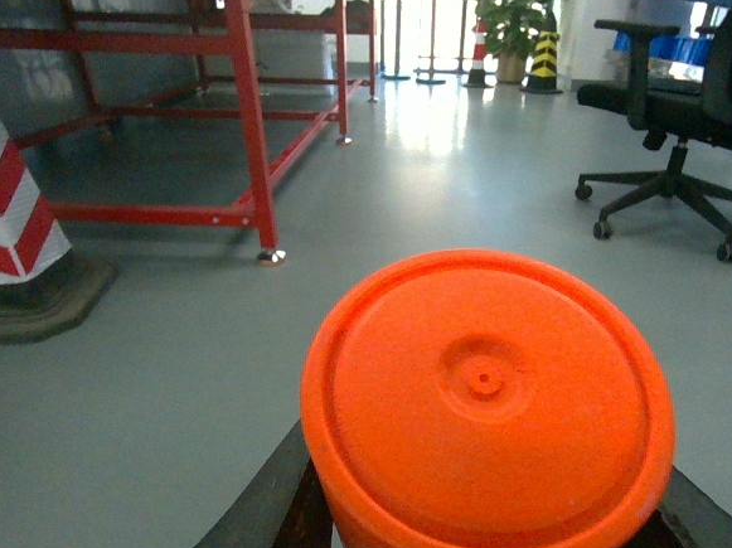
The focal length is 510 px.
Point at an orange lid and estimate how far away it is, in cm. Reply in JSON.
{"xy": [485, 411], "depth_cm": 6.4}
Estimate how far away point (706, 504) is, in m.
0.070
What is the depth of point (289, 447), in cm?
7.6
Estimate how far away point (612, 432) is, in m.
0.063
